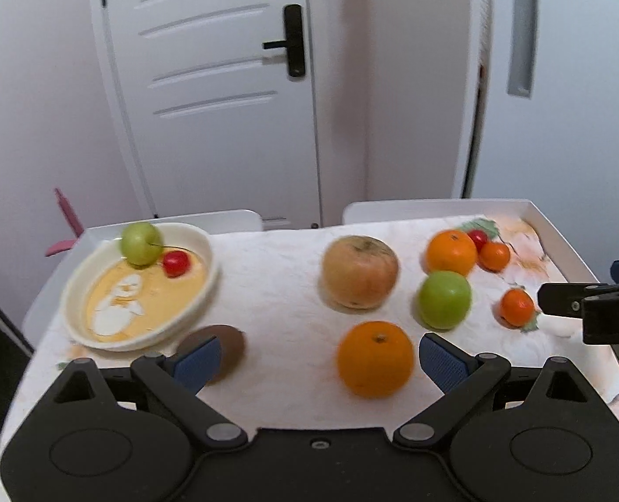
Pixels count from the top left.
1. Is the spot at pixel 321,170 further away from the camera than the large russet apple near 360,272? Write 1 for yes and 0 for no.
1
2. quick q: the red cherry tomato near 176,264 under 60cm from the cam? Write 1 for yes and 0 for no.
1
3. How far does the camera sit from the cream plate near 84,285?
About 34.5cm.
4. Which is at a greater distance from the camera, the small green apple near 140,243 or the spot at pixel 245,72?
I think the spot at pixel 245,72.
5. how far away is the spot at pixel 145,246 from the camera in this shot
Depth: 36.7cm.
6. How far is the spot at pixel 546,146 from where the picture was taken?
About 42.0cm.
7. Measure the cream plate near 84,285 to the large russet apple near 360,272, straight line.
approx 33.9cm
8. The spot at pixel 471,196 and the spot at pixel 278,75: which one is nearer to the camera?
Closer: the spot at pixel 471,196
